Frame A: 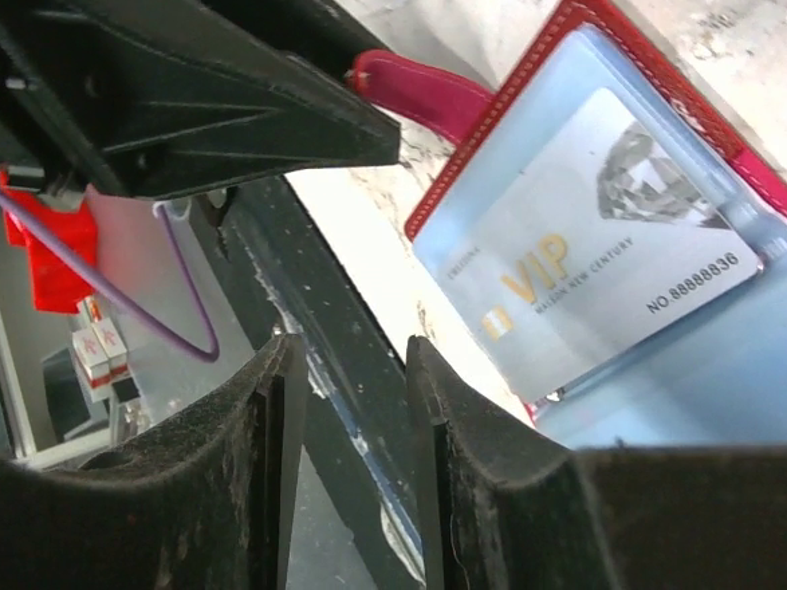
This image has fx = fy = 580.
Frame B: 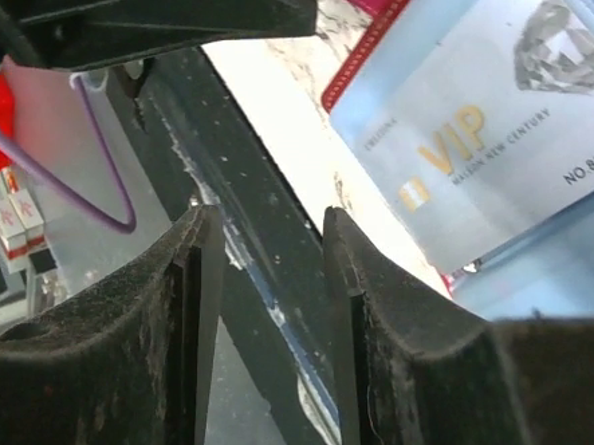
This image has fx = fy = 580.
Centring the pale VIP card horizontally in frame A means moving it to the left.
